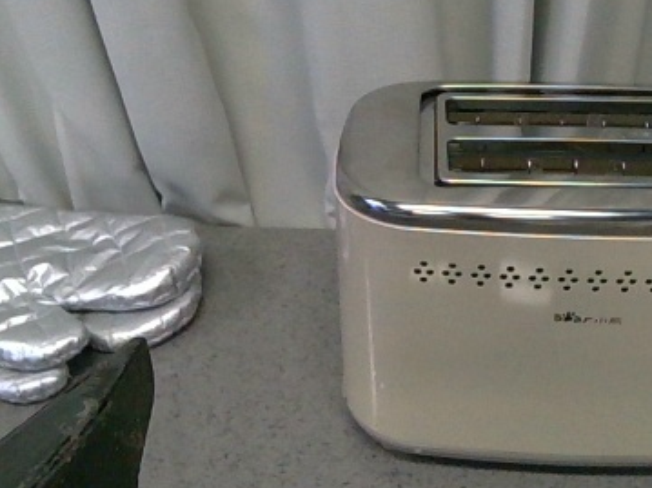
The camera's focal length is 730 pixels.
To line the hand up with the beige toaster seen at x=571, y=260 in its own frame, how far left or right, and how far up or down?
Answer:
7.9 centimeters to the right; 11.9 centimeters down.
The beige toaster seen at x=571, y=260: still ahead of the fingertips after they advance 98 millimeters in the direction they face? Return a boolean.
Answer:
True
